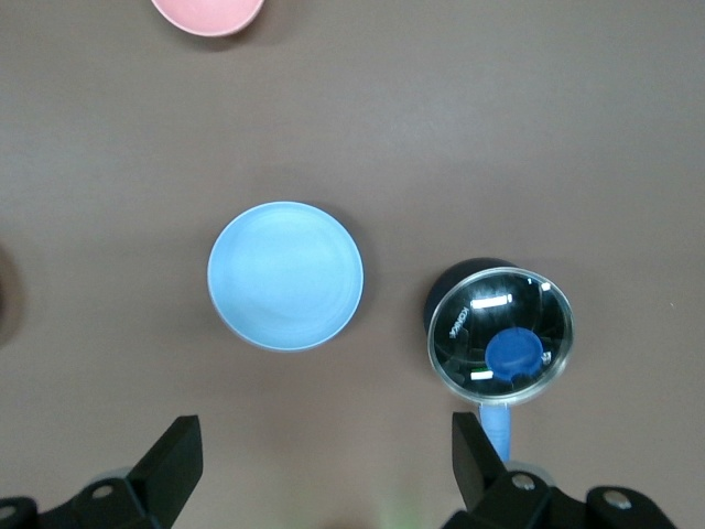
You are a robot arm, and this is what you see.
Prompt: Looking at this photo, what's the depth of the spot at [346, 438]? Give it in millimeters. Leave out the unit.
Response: 631

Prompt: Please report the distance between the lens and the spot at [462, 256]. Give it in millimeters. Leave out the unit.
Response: 568

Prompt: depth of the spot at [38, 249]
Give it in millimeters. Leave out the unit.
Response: 577

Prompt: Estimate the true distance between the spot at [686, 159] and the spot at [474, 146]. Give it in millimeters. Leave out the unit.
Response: 269

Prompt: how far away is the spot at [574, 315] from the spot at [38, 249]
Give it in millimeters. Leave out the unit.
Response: 740

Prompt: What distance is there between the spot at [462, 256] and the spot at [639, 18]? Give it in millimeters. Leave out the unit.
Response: 346

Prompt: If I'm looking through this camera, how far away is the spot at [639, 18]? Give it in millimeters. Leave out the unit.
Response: 498

